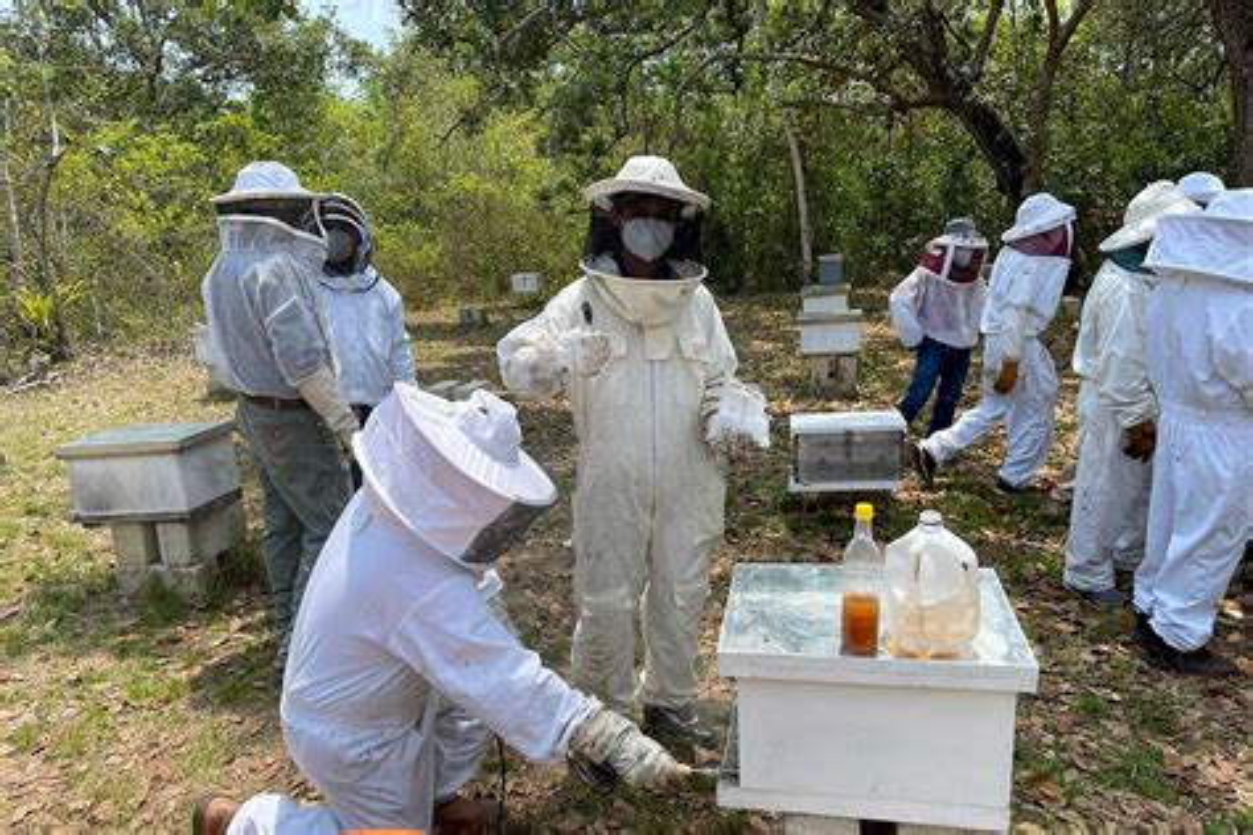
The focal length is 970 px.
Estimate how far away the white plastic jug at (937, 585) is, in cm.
211.1
